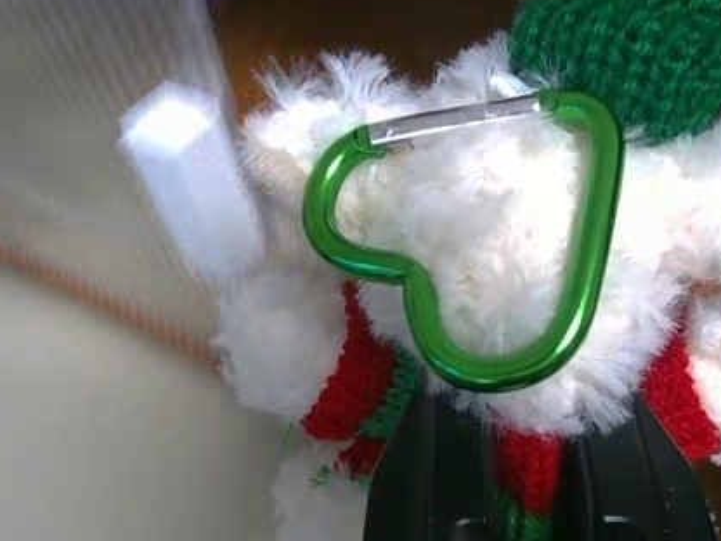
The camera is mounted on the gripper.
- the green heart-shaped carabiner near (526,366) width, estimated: 3 centimetres
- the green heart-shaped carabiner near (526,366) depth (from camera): 7 centimetres
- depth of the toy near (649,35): 8 centimetres
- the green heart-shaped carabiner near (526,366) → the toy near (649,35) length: 4 centimetres
